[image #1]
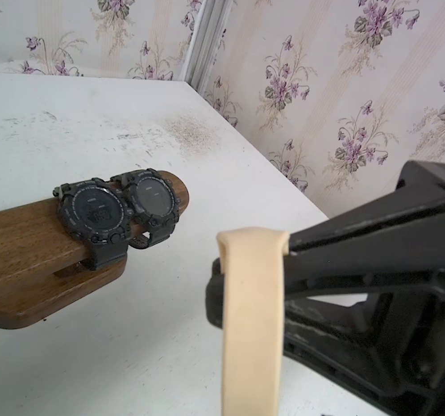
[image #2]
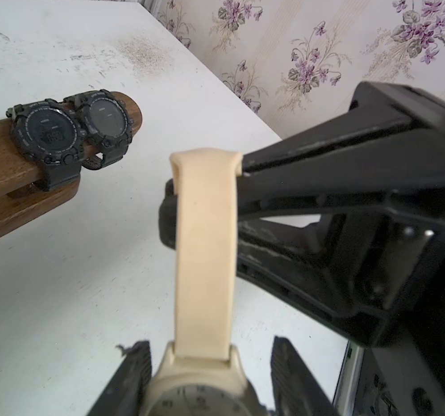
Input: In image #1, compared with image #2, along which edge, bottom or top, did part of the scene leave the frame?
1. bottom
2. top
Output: 1
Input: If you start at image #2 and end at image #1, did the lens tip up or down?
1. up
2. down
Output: 1
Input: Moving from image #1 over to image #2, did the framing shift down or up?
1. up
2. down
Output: 2
